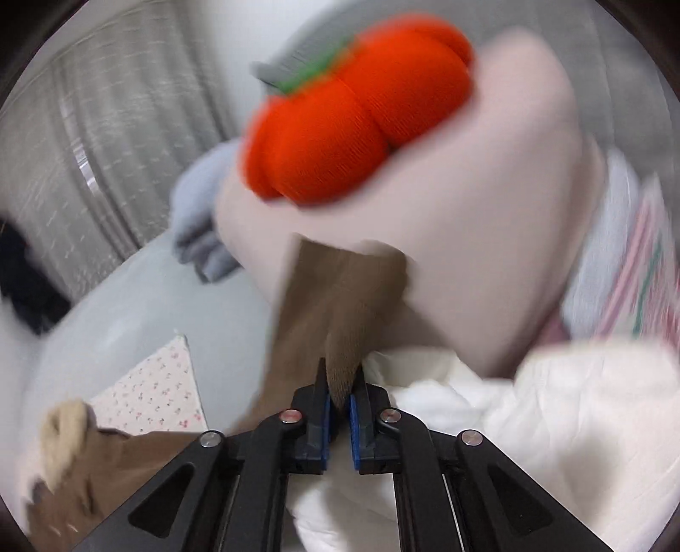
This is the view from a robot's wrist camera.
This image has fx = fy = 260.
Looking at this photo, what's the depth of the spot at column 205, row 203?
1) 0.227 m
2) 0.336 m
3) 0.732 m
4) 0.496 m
4)
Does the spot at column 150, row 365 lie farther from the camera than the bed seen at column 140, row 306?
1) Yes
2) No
2)
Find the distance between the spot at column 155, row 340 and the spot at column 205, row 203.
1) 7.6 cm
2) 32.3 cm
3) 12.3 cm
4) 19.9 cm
2)
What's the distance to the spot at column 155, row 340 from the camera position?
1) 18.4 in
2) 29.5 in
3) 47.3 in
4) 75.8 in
1)
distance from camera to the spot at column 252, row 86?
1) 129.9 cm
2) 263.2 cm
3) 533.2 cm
1)
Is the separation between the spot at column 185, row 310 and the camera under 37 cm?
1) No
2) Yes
1)
